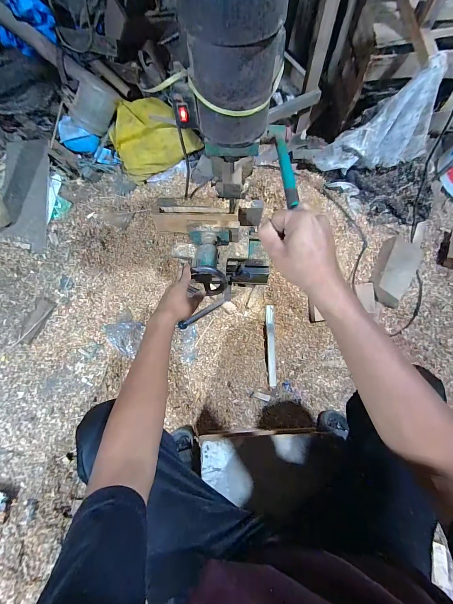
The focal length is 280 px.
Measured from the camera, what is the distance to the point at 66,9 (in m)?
1.00

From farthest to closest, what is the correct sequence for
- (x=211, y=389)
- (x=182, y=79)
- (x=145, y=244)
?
(x=145, y=244) → (x=211, y=389) → (x=182, y=79)

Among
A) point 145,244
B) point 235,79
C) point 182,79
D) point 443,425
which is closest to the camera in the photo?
point 443,425

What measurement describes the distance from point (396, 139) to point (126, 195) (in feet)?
3.18

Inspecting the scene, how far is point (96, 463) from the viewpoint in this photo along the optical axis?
0.33 m

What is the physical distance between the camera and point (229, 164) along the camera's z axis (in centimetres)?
58.9

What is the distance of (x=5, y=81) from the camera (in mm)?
1112

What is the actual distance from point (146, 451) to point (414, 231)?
114.7 centimetres

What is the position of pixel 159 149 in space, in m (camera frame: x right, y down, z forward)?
(-0.247, -0.564, 1.033)

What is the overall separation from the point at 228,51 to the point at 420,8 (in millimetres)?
827

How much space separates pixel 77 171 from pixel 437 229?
143.7 cm

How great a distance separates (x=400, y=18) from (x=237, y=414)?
128.4cm

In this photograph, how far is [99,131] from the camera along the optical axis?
3.701 feet

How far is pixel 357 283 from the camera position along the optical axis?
0.94 m

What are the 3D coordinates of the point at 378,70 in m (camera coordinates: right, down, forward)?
(0.484, -0.735, 0.884)

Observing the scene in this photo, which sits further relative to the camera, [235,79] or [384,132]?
[384,132]

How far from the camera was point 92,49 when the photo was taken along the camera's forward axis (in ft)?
3.49

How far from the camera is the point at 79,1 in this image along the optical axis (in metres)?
1.00

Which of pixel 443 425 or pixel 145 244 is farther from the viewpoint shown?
pixel 145 244

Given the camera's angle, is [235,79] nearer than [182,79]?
Yes

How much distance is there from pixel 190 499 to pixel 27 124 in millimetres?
1535

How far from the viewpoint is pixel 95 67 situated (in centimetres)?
107.6

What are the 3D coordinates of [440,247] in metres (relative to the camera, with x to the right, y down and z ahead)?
(0.793, -0.203, 1.030)
